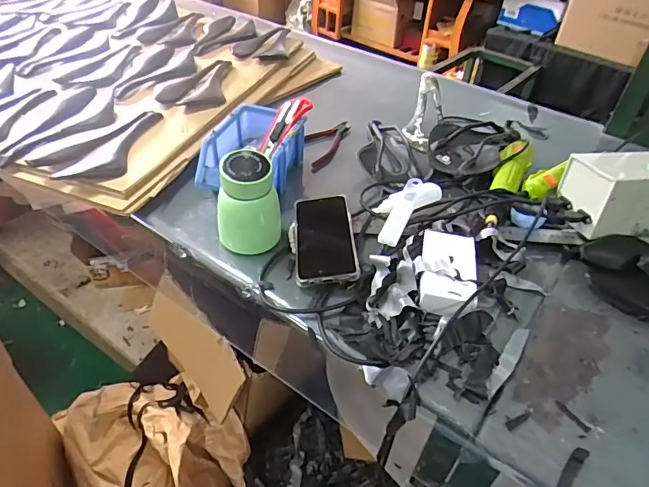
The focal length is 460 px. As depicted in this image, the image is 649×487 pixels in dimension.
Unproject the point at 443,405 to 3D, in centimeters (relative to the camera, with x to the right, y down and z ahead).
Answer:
(12.1, 16.4, 46.8)

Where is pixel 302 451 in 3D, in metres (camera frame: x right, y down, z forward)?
(-0.048, 0.458, 1.017)

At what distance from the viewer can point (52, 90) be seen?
2.824 ft

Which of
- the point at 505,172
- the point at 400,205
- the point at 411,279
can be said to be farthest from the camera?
the point at 505,172

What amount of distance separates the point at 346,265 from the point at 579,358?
28.9 centimetres

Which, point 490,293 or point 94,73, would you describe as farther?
point 94,73

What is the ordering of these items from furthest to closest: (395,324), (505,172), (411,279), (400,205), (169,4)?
(169,4) → (505,172) → (400,205) → (411,279) → (395,324)

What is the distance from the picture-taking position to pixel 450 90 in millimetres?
1017

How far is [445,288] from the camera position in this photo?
0.546 metres

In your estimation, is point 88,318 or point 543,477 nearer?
point 543,477

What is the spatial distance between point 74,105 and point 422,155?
2.008 feet

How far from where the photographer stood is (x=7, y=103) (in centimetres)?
80.1

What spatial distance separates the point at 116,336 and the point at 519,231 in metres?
1.129

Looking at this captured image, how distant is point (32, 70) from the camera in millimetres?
918

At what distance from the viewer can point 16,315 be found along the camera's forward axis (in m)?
1.567

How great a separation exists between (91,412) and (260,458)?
15.45 inches

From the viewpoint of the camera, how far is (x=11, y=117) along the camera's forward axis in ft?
2.526

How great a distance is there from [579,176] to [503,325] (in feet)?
0.894

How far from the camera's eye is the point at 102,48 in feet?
3.398

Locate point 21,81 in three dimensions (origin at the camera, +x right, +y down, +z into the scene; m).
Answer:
(-0.577, -0.309, 0.879)

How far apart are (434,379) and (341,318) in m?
0.122

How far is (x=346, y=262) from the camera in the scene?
1.916 feet

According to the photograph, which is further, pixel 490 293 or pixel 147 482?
pixel 147 482
